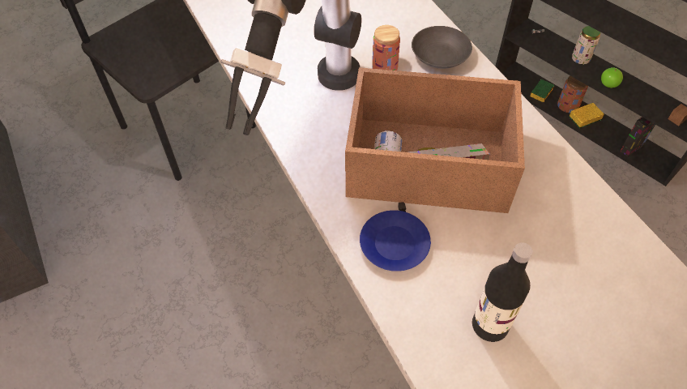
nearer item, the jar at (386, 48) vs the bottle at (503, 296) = the bottle
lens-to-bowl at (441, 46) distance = 1.78 metres
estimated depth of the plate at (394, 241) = 1.40 metres
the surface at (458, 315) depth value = 1.30 metres
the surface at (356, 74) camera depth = 1.67 metres
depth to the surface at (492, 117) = 1.55 metres
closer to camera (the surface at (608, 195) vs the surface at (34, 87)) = the surface at (608, 195)
